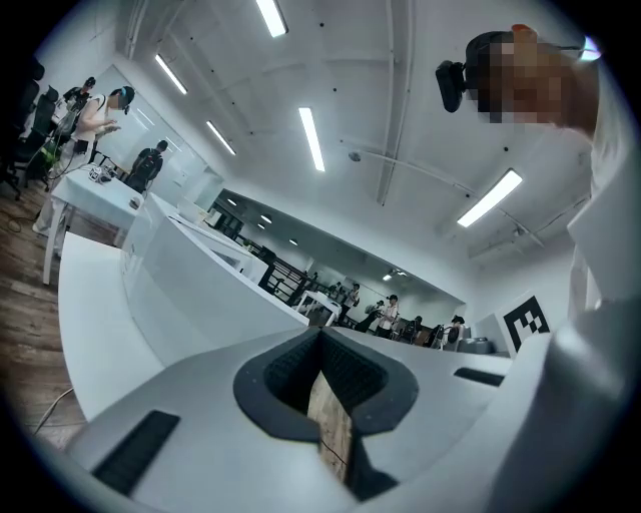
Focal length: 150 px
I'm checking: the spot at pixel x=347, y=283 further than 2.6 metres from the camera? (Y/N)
Y
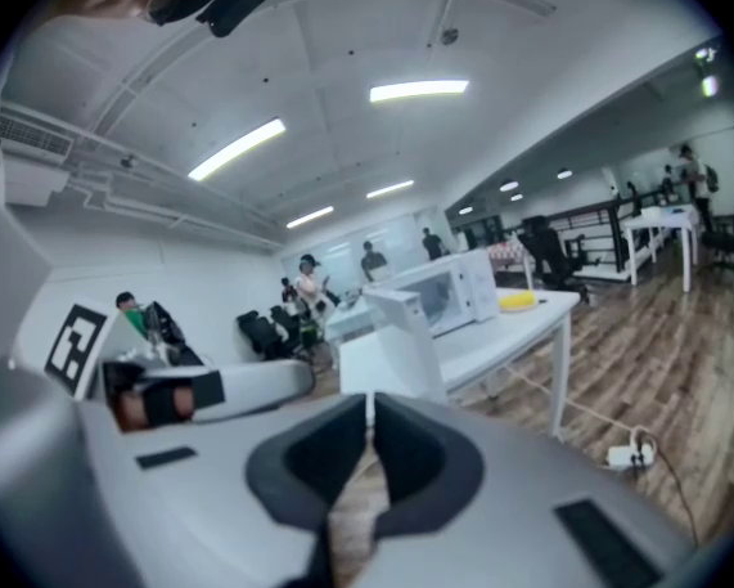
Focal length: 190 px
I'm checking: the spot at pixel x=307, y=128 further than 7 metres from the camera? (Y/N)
N
